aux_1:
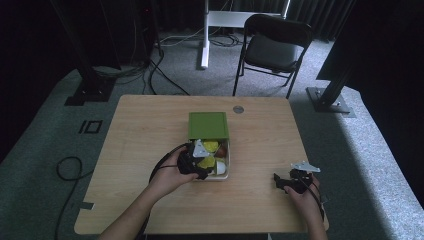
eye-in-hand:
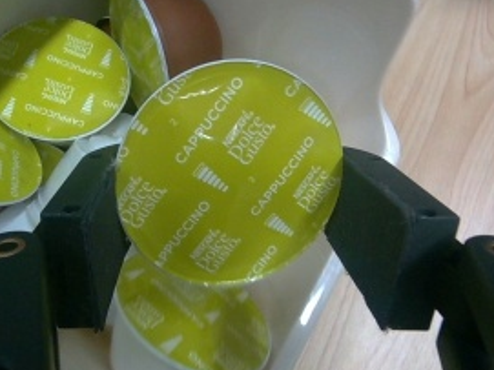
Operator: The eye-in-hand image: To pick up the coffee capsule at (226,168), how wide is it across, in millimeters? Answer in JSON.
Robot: {"value_mm": 52}
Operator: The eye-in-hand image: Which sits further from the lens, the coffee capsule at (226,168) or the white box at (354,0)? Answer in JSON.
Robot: {"value": "white box"}
